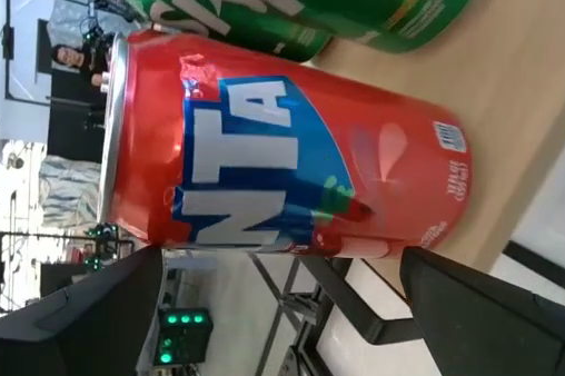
Width-wise, the red Fanta can at (270, 157) comes in at 63 mm.
The estimated distance from the red Fanta can at (270, 157) to the green can at (240, 22) is 123 mm.
The nearer to the camera, of the green can at (240, 22) and the red Fanta can at (270, 157), is the red Fanta can.
